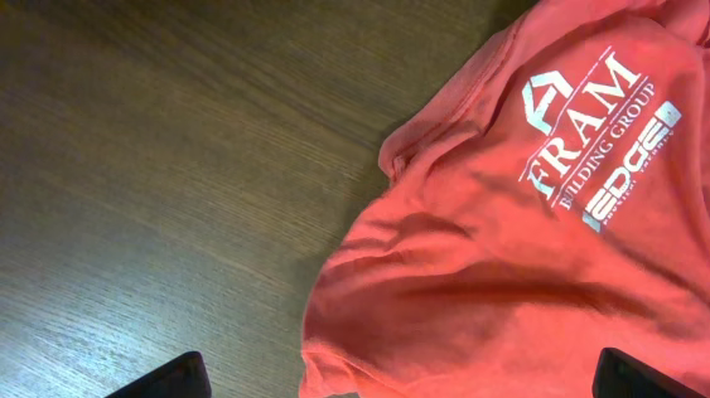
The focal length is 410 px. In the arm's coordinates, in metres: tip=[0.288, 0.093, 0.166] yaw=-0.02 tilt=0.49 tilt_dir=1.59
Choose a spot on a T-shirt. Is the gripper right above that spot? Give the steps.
T-shirt: at (584, 226)
Going straight down, the gripper lands at: (408, 288)
Gap right in the picture ~ 0.110 m
Gap up in the picture ~ 0.040 m
Picture right, in the arm's axes = (cos(yaw), sin(yaw)) = (cos(-0.02), sin(-0.02)) = (1.000, -0.020)
Picture up, in the arm's axes = (-sin(yaw), cos(yaw)) = (0.020, 1.000)
Move = gap right * picture right + gap up * picture up = 0.110 * (1.000, -0.020) + 0.040 * (0.020, 1.000) = (0.111, 0.038) m
New position = tip + move = (0.288, 0.093) + (0.111, 0.038) = (0.399, 0.131) m
Length of the move = sqrt(0.111**2 + 0.038**2) = 0.117 m
Lined up (within 0.02 m)? 0.117 >= 0.02, so no
